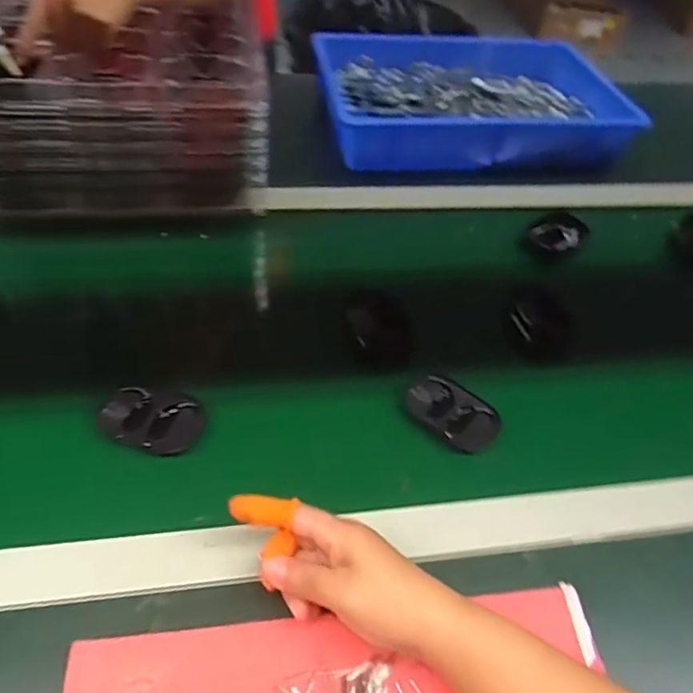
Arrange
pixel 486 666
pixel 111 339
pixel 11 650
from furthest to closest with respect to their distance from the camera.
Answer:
pixel 111 339 → pixel 11 650 → pixel 486 666

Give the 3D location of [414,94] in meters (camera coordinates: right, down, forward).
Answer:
(0.104, -0.389, 0.891)

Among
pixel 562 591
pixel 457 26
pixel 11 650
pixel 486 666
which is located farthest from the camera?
pixel 457 26

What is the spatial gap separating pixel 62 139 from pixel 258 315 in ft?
1.034

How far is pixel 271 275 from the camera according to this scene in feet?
2.543

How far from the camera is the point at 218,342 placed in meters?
0.807

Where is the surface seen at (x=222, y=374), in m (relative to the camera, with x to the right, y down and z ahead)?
(-0.177, 0.040, 0.822)

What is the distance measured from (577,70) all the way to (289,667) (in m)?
0.916

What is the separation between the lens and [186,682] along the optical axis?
1.179ft

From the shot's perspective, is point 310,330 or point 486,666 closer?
point 486,666

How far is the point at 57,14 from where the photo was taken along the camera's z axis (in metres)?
0.584

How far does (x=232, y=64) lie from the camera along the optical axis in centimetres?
65.4

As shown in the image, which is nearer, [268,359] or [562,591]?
[562,591]

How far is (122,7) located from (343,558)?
0.609 m

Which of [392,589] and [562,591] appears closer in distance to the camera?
[392,589]

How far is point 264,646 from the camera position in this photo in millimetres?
380

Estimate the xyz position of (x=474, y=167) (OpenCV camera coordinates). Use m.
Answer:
(0.175, -0.245, 0.792)

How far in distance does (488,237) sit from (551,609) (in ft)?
1.460

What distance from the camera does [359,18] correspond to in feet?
5.605

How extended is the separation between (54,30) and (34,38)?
0.072ft

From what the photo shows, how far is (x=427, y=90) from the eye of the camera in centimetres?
89.3

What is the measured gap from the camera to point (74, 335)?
2.516 feet

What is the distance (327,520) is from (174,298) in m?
0.496
